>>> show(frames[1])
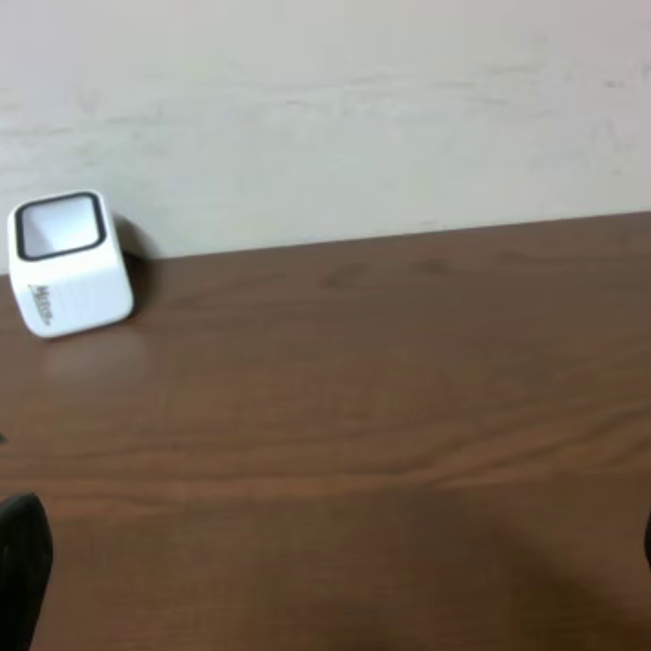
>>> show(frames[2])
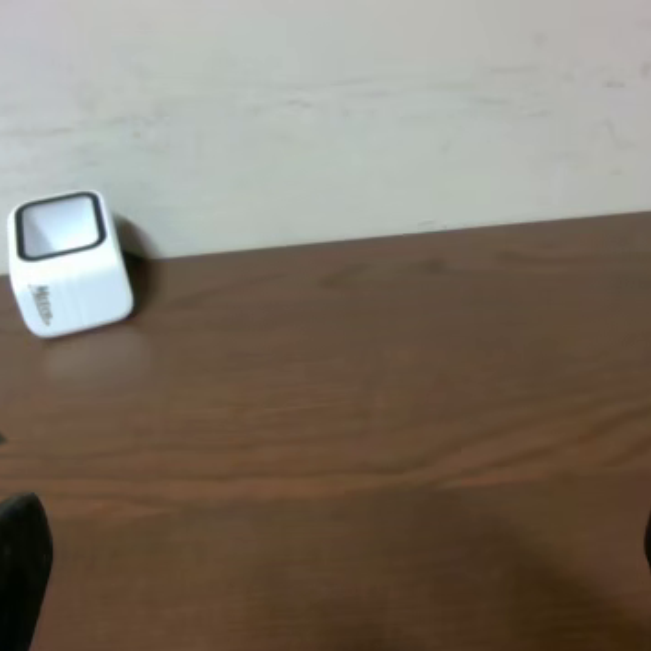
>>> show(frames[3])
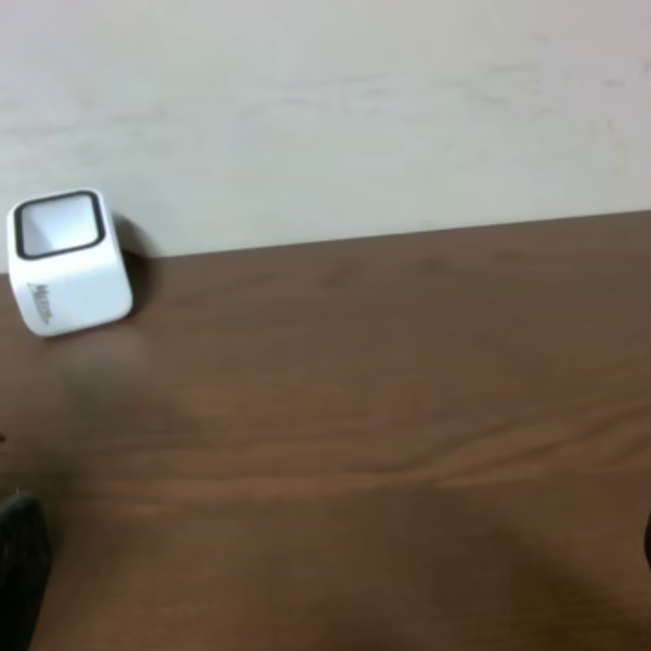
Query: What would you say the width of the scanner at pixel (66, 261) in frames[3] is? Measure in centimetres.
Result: 8.5 cm
